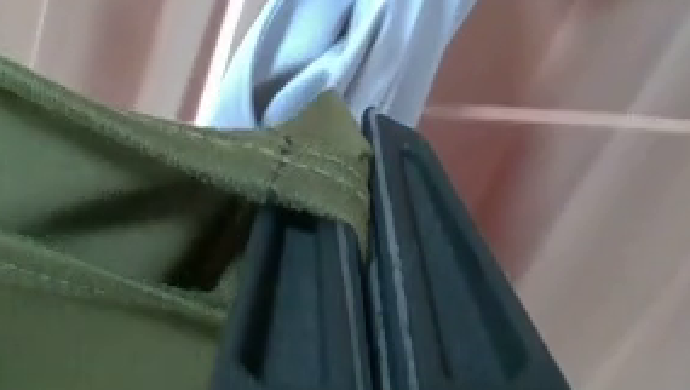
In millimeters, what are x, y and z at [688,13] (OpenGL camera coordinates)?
(254, 135, -592)

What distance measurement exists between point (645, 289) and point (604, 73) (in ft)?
0.626

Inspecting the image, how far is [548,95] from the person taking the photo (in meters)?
0.661

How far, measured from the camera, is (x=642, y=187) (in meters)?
0.656

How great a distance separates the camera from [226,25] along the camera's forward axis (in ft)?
2.529

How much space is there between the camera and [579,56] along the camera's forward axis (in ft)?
2.092

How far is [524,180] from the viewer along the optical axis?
27.50 inches

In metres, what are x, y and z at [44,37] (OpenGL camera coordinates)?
(-0.339, 0.178, -0.861)

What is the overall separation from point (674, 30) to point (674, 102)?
56 mm

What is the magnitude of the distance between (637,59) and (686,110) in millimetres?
54

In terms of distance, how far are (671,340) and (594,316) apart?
2.55 inches

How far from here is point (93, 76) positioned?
81.1 centimetres

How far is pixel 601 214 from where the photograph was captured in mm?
679

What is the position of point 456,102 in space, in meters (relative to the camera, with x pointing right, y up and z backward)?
(0.098, 0.081, -0.699)

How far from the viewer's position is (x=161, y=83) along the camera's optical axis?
0.781 meters

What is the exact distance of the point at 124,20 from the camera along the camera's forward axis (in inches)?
29.52
